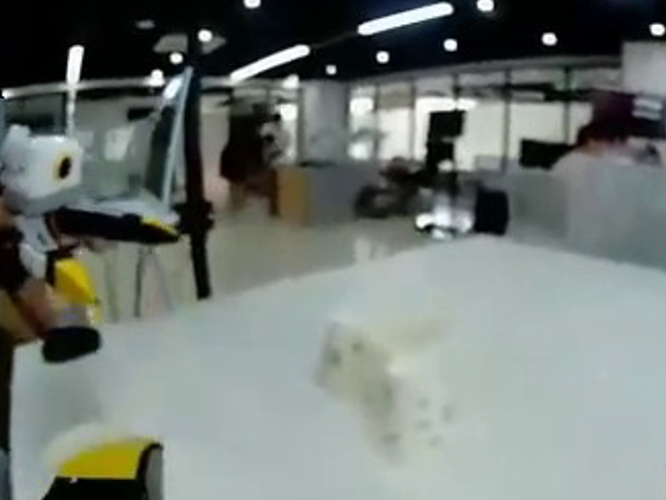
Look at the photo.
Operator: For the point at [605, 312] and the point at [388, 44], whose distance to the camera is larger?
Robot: The point at [388, 44].
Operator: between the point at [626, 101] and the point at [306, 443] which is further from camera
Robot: The point at [626, 101].
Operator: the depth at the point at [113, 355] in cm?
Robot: 53.4 centimeters.
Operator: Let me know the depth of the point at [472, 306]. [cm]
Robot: 67.8 centimeters.
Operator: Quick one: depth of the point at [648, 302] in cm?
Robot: 63.7 centimeters.
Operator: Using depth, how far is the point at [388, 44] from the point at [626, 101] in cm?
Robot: 367.7 centimeters.
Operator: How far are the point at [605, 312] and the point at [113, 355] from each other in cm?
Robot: 76.0 centimeters.
